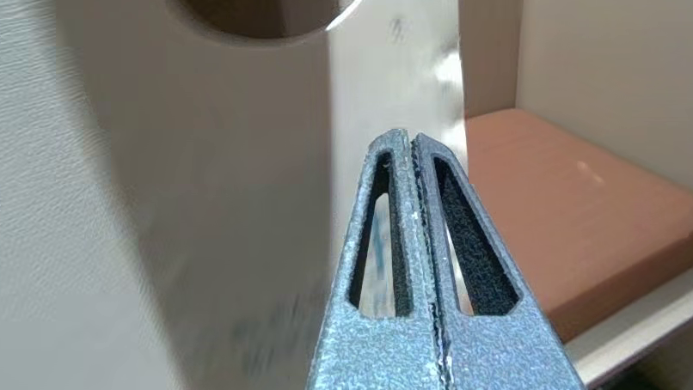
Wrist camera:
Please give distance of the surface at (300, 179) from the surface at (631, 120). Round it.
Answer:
Around 32 inches, point to point.
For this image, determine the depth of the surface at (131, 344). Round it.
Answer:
About 8 inches from the camera.
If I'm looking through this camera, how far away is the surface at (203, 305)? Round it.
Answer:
Approximately 8 inches.
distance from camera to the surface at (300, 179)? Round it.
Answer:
It's 7 inches away.
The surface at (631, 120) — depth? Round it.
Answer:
Maybe 34 inches.
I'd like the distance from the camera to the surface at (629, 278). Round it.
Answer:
28 inches.
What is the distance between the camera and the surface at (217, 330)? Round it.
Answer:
Its depth is about 8 inches.
